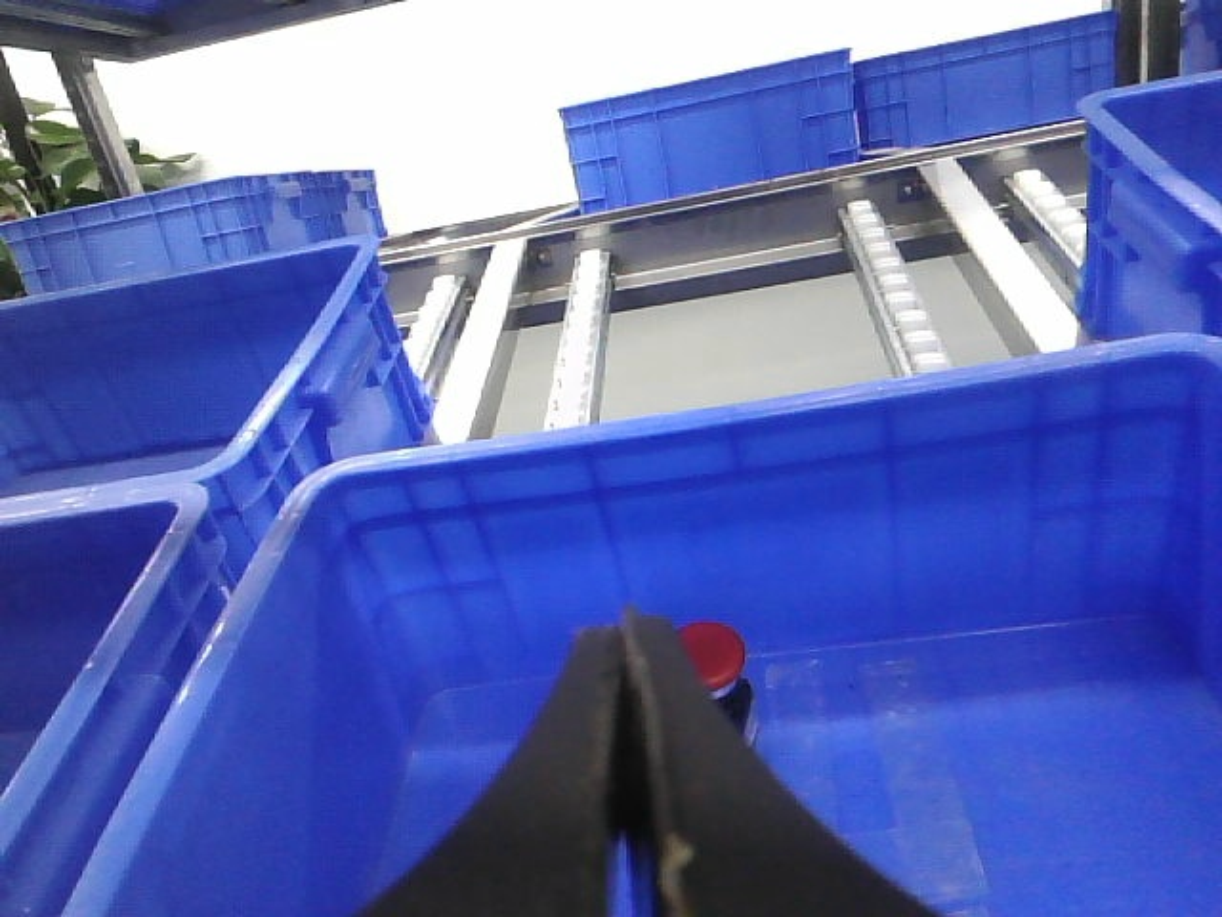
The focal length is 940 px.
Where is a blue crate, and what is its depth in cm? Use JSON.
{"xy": [766, 123], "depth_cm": 142.0}
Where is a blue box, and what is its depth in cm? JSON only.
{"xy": [1007, 81], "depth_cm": 169.6}
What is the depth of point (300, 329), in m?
0.80
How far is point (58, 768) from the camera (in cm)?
34.4
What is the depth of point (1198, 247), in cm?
51.6
